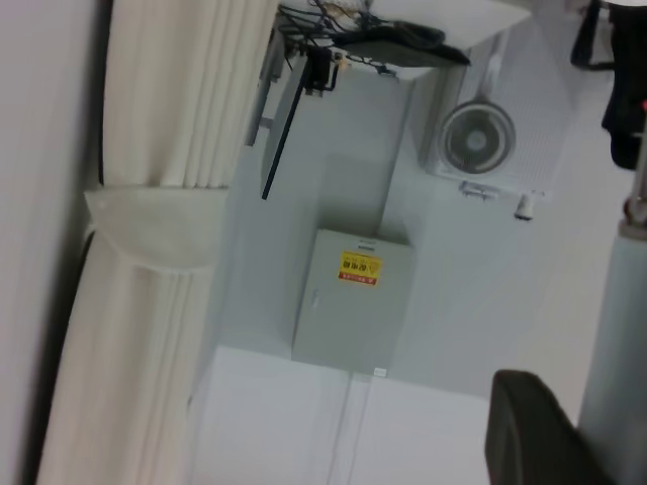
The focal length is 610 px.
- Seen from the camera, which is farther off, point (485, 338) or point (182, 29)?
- Point (485, 338) is farther.
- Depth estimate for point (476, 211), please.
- 308 centimetres, roughly.
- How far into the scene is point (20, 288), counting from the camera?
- Its depth is about 63 centimetres.
